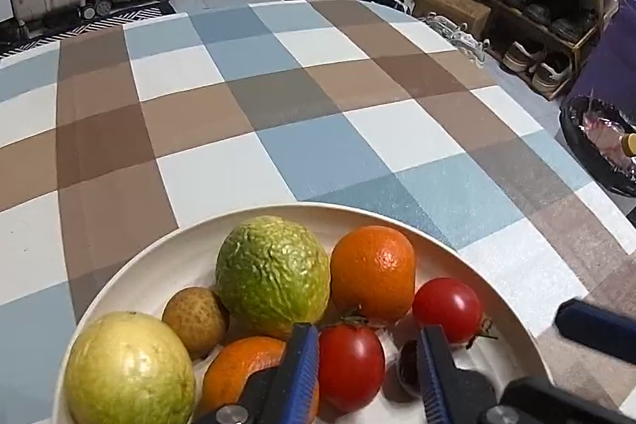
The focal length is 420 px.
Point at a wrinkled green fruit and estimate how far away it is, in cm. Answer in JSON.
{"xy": [270, 265], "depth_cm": 14.3}
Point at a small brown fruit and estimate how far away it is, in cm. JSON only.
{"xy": [195, 314], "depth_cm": 14.5}
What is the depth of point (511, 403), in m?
0.12
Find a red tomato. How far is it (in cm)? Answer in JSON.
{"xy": [350, 351], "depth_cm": 14.7}
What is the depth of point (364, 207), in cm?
23.7
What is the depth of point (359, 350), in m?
0.15
